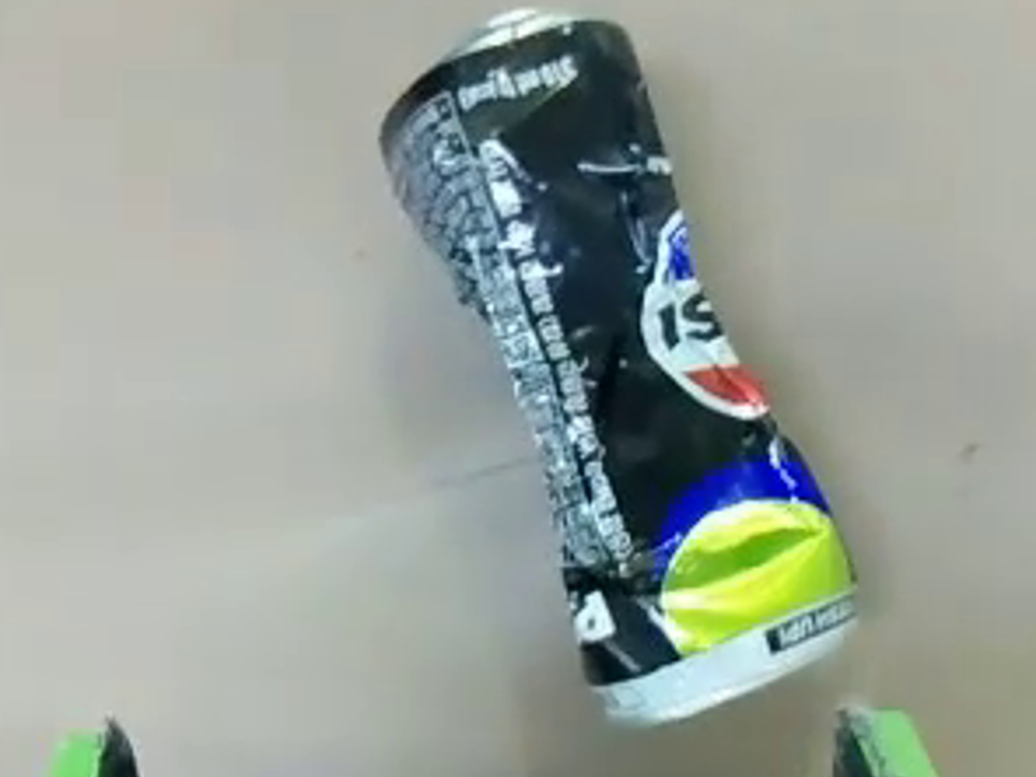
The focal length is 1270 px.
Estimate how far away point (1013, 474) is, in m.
0.257
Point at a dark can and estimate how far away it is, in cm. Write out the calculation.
Pixel: (705, 558)
Edges: (485, 26), (746, 690)
Size in the image = √((746 - 485)² + (690 - 26)²) = 713 px
True size ≈ 13.1 cm
Distance = focal length × true size / size in the image = 1270 × 13.1 / 713 = 23.3 cm
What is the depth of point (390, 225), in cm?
28.7
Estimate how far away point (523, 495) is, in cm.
27.7
